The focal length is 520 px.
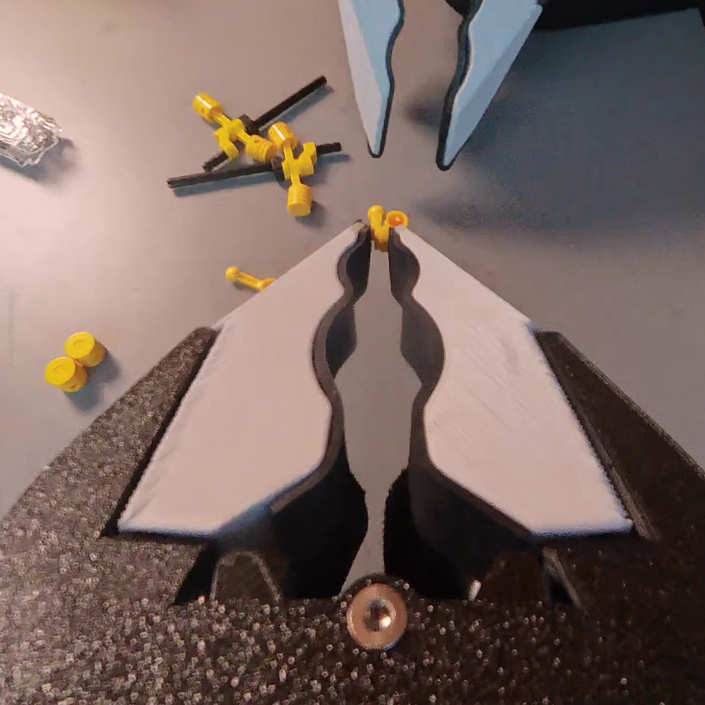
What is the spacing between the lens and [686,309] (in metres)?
0.199

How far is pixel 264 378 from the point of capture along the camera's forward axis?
8.8 cm

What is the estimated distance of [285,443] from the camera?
0.255 ft

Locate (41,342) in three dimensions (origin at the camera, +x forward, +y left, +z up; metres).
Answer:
(0.198, 0.112, 0.006)

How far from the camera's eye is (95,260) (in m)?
0.209

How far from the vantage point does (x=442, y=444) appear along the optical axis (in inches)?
3.02

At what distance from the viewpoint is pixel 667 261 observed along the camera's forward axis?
0.206 meters

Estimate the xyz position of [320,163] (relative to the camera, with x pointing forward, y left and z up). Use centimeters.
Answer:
(22.5, 1.4, 8.7)

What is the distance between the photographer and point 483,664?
0.052m

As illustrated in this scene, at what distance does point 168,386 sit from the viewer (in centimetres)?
8.8

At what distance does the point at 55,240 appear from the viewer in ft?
0.697
